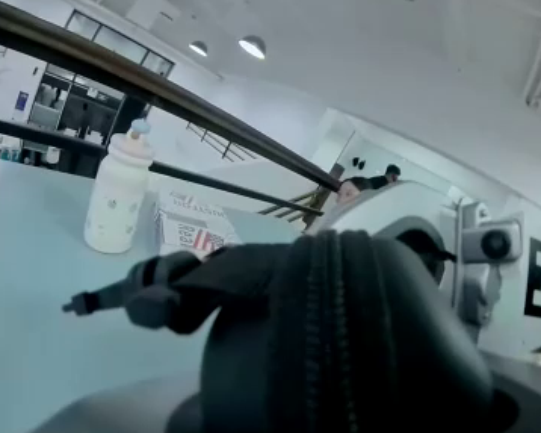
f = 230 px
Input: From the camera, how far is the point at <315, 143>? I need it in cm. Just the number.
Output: 440.2
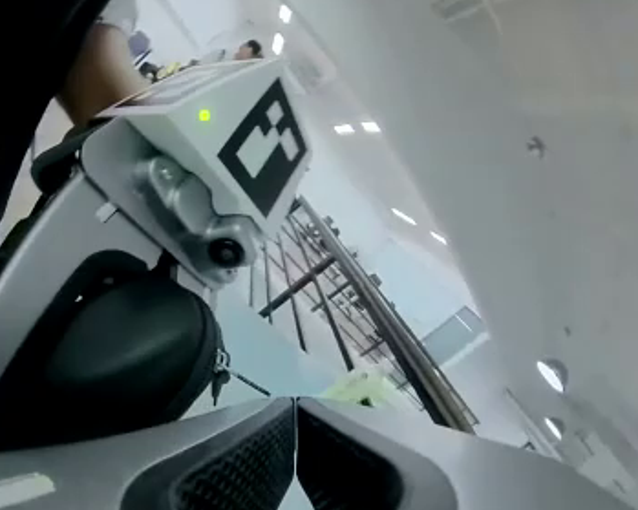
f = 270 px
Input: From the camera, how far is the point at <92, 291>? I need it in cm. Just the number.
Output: 10.1
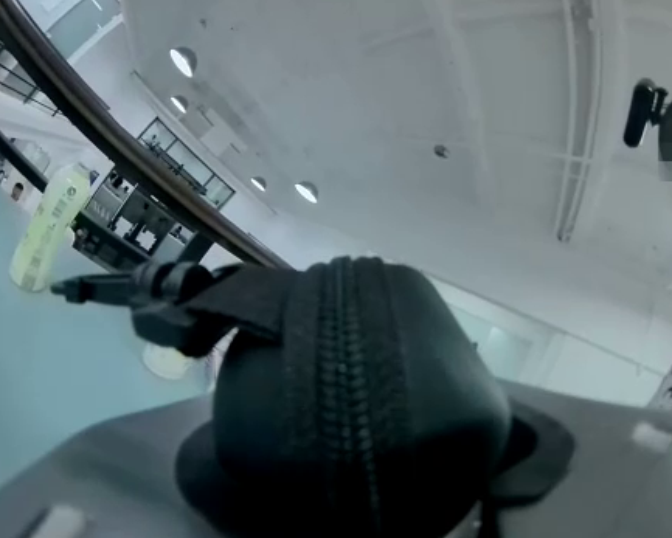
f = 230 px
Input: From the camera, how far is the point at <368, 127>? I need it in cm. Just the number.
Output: 350.7
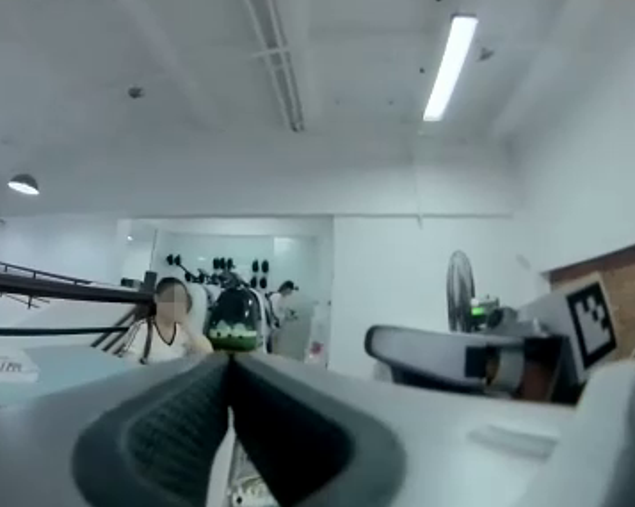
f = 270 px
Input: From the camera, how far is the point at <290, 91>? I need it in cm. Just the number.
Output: 291.1
